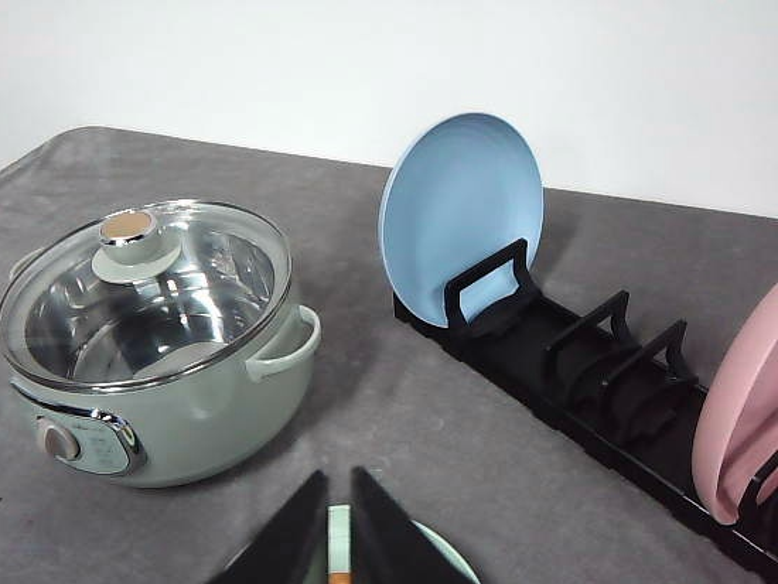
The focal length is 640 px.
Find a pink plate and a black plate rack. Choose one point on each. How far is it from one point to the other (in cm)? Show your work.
Pink plate: at (744, 382), depth: about 36.1 cm
Black plate rack: at (597, 403), depth: about 49.4 cm
Difference across the image: about 3.8 cm
Depth difference = 49.4 - 36.1 = 13.3 cm
Distance = sqrt(difference across the image^2 + depth difference^2) = sqrt(3.8^2 + 13.3^2) = 13.8 cm
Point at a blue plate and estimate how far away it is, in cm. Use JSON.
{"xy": [461, 197], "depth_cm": 61.6}
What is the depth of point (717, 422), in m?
0.38
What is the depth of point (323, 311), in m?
0.69
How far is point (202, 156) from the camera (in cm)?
98.5
